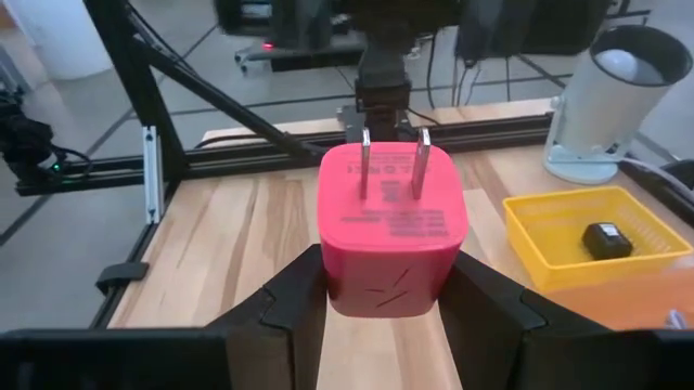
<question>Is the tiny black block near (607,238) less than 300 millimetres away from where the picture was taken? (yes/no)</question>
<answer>no</answer>
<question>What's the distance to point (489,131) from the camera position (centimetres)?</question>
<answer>The depth is 65.2 centimetres.</answer>
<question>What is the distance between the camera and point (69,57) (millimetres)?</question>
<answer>It's roughly 3464 millimetres from the lens.</answer>
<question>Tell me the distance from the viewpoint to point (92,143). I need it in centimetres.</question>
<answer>Close to 254.3 centimetres.</answer>
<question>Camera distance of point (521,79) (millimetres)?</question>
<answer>Roughly 2816 millimetres.</answer>
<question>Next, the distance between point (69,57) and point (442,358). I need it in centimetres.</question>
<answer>I get 449.9 centimetres.</answer>
